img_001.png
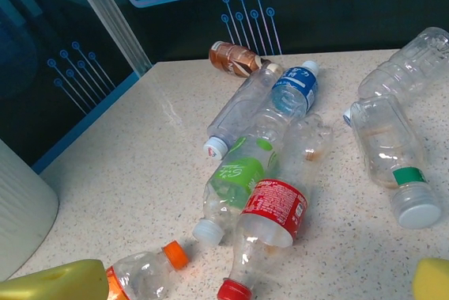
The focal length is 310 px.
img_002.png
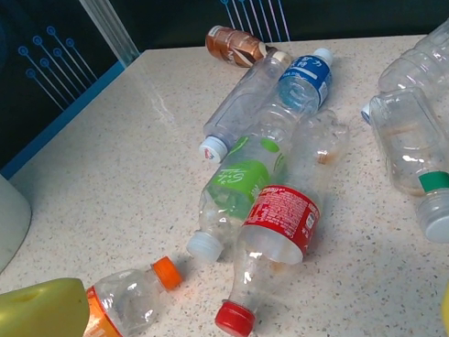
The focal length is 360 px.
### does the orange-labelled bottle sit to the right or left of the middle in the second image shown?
left

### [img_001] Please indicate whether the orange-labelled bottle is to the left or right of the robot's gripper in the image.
left

